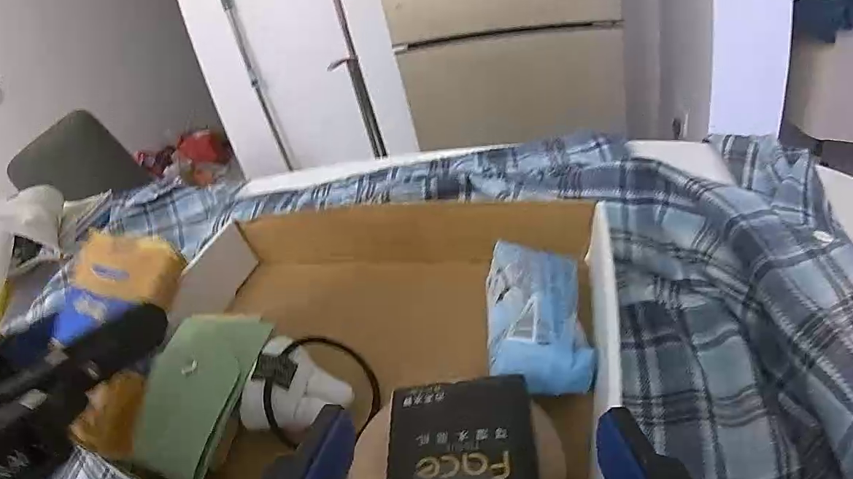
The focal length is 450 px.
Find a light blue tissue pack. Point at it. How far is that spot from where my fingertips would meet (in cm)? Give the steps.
Where the fingertips would meet: pixel (474, 420), depth ≈ 12.9 cm
Light blue tissue pack: pixel (535, 321), depth ≈ 17.3 cm
Forward = object depth - fingertip depth = 17.3 - 12.9 = 4.4 cm
Right of the fingertips ≈ 2.4 cm
Down from the fingertips ≈ -2.7 cm
Distance = sqrt(forward^2 + right^2 + down^2) = sqrt(4.4^2 + 2.4^2 + (-2.7)^2) = 5.7 cm
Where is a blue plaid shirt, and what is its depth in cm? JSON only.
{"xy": [765, 321], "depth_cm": 16.8}
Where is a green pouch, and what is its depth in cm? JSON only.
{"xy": [203, 394], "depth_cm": 17.8}
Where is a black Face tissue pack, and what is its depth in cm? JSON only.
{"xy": [459, 459], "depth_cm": 13.1}
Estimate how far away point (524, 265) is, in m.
0.204
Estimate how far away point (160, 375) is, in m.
0.189
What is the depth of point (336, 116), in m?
1.554
